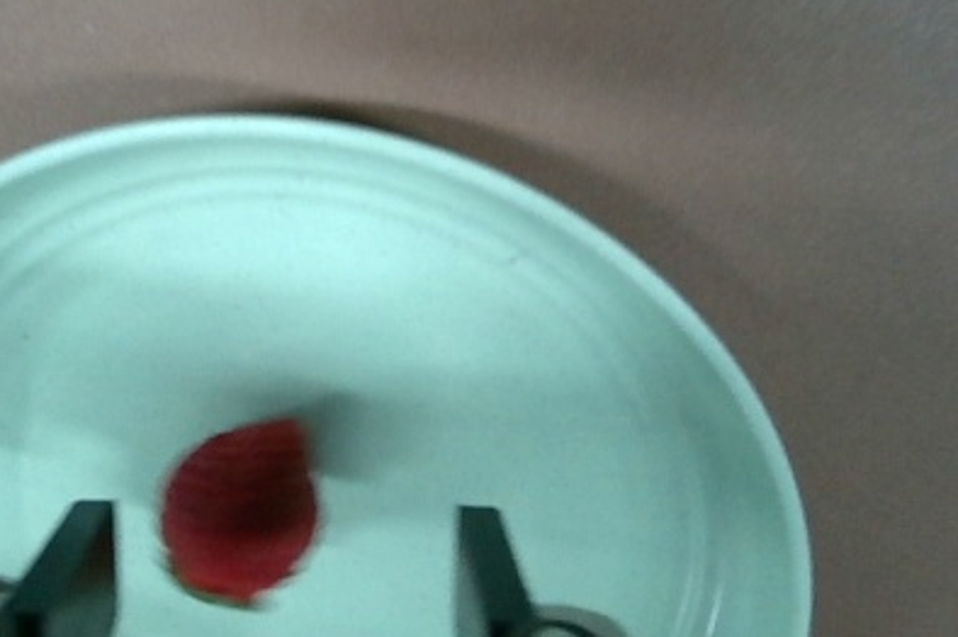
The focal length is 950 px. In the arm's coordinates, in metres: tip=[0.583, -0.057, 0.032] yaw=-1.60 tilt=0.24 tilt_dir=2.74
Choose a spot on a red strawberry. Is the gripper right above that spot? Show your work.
Red strawberry: at (241, 509)
Where the gripper would land: (291, 554)
Gap right in the image ≈ -0.008 m
Gap up in the image ≈ 0.009 m
Image right, in the arm's axes = (cos(yaw), sin(yaw)) = (cos(-1.60), sin(-1.60)) = (-0.029, -1.000)
Image up, in the arm's axes = (-sin(yaw), cos(yaw)) = (1.000, -0.029)
Move = gap right × image right + gap up × image up = -0.008 × (-0.029, -1.000) + 0.009 × (1.000, -0.029) = (0.009, 0.008) m
Goal = tip + move = (0.583, -0.057) + (0.009, 0.008) = (0.592, -0.049) m
Distance to move = √(0.009² + 0.008²) = 0.012 m
Lined up (within 0.02 m)? 0.012 < 0.02, so yes
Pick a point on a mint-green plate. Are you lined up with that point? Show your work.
Mint-green plate: at (122, 292)
Where the gripper would land: (291, 554)
Gap right in the image ≈ -0.035 m
Gap up in the image ≈ 0.042 m
Image right, in the arm's axes = (cos(yaw), sin(yaw)) = (cos(-1.60), sin(-1.60)) = (-0.029, -1.000)
Image up, in the arm's axes = (-sin(yaw), cos(yaw)) = (1.000, -0.029)
Move = gap right × image right + gap up × image up = -0.035 × (-0.029, -1.000) + 0.042 × (1.000, -0.029) = (0.043, 0.034) m
Goal = tip + move = (0.583, -0.057) + (0.043, 0.034) = (0.626, -0.023) m
Distance to move = √(0.043² + 0.034²) = 0.055 m
Lined up (within 0.02 m)? 0.055 ≥ 0.02, so no
